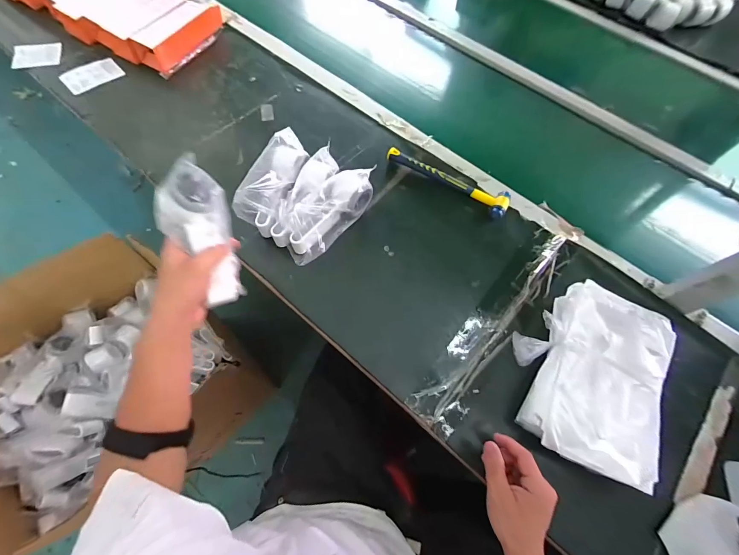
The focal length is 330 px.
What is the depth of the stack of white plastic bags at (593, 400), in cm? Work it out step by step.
Edges: (593, 281), (593, 472)
True size: about 26.4 cm
Size in the image = 472 - 281 = 191 px
Distance from the camera = focal length * true size / size in the image = 330 * 26.4 / 191 = 45.6 cm
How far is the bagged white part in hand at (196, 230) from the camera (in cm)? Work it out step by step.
Edges: (166, 174), (245, 294)
True size: about 18.0 cm
Size in the image = sqrt((245 - 166)^2 + (294 - 174)^2) = 144 px
Distance from the camera = focal length * true size / size in the image = 330 * 18.0 / 144 = 41.2 cm
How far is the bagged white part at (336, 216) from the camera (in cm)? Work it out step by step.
Edges: (289, 249), (374, 167)
True size: about 19.9 cm
Size in the image = sqrt((374 - 289)^2 + (249 - 167)^2) = 118 px
Distance from the camera = focal length * true size / size in the image = 330 * 19.9 / 118 = 55.7 cm
